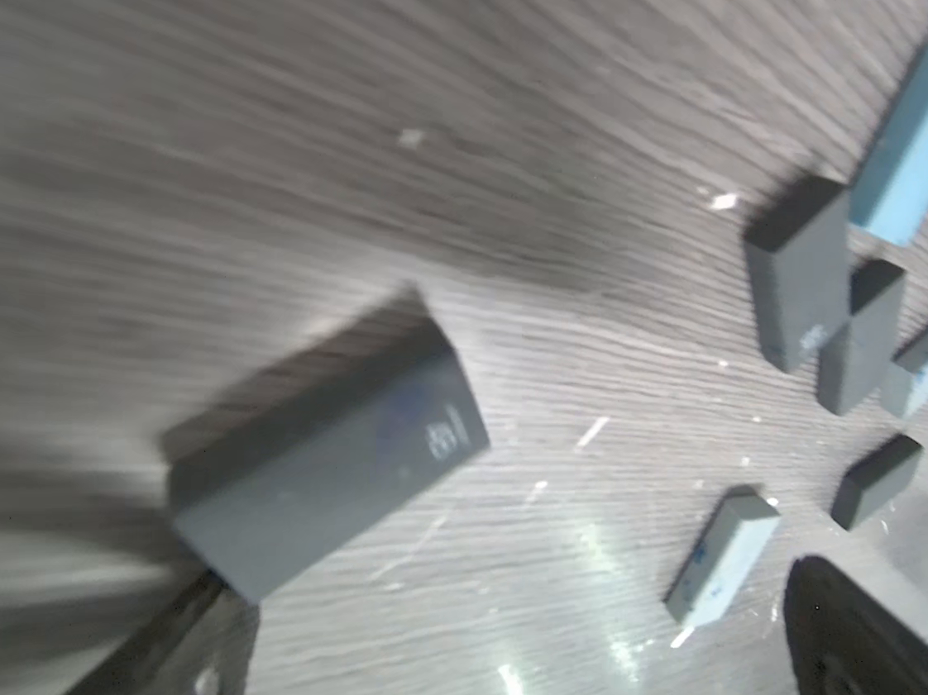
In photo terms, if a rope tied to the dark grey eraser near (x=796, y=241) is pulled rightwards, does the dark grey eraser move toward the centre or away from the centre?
away from the centre
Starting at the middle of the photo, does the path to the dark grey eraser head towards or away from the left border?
away from
